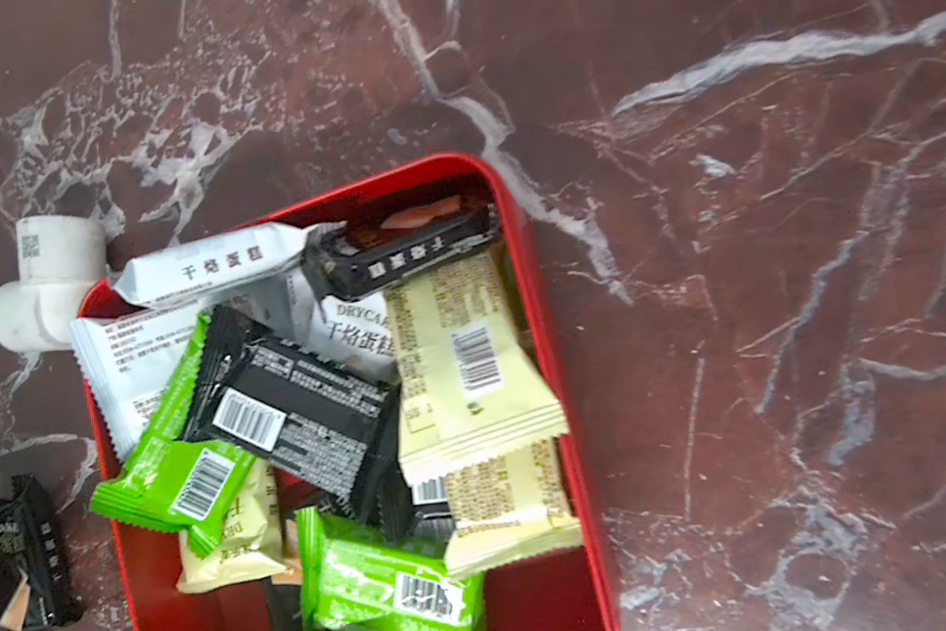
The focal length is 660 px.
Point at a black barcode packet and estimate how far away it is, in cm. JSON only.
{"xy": [273, 400], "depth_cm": 25.7}
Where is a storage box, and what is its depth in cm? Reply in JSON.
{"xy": [547, 600], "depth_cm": 27.6}
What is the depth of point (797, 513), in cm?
25.5
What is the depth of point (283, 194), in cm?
31.4
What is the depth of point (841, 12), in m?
0.252
